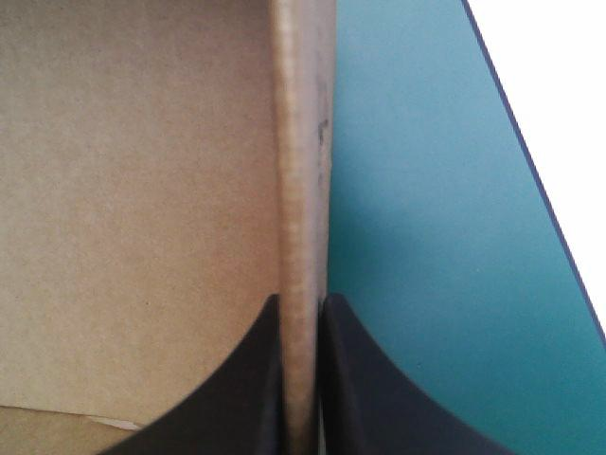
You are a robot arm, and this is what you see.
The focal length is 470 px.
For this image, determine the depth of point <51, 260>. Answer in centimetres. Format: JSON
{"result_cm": 21.0}
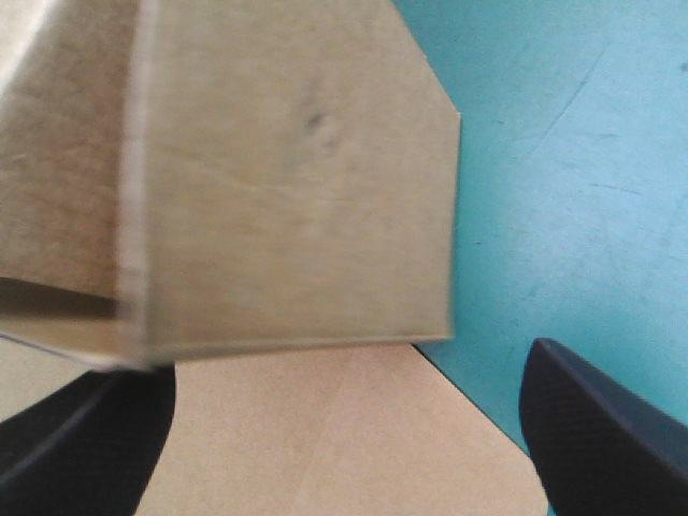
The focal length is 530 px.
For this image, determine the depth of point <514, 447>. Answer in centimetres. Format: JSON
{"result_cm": 21.9}
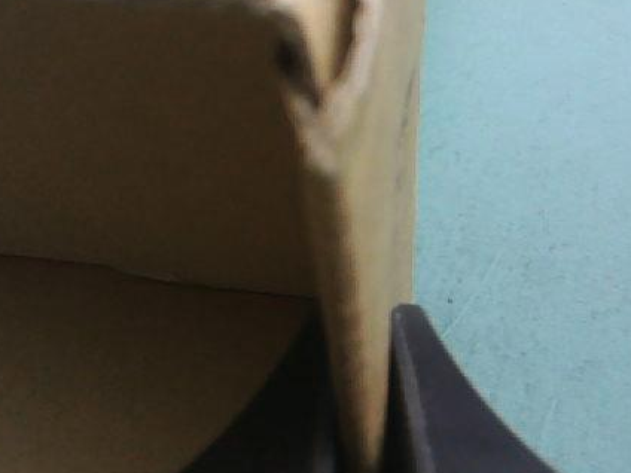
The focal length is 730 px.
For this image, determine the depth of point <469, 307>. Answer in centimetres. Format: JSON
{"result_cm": 27.1}
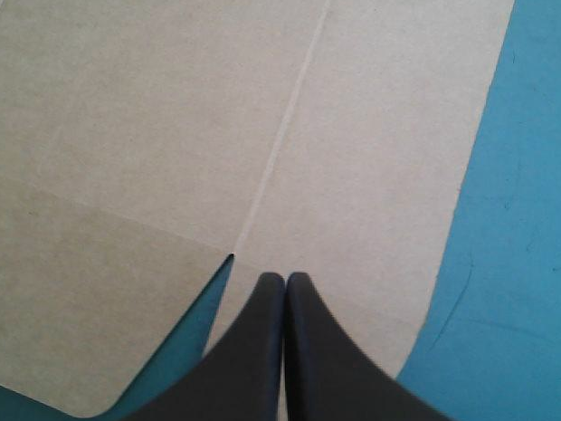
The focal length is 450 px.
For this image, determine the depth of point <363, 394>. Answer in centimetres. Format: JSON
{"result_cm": 6.9}
